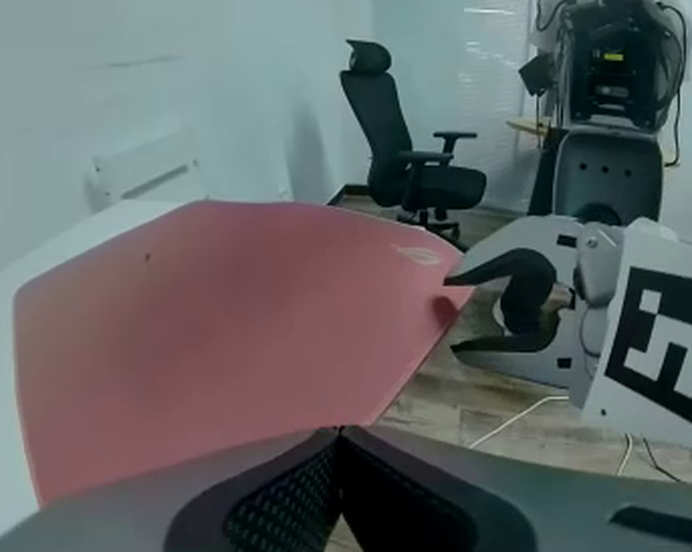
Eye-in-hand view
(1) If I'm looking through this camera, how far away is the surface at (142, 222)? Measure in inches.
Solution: 16.5
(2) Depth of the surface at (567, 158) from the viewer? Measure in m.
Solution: 0.764
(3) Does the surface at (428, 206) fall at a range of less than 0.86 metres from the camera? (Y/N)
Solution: N.
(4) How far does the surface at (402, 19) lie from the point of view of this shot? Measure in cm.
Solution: 166.4
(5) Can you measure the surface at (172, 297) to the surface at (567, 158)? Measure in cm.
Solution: 103.2
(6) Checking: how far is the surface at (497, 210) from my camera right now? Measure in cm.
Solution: 223.1
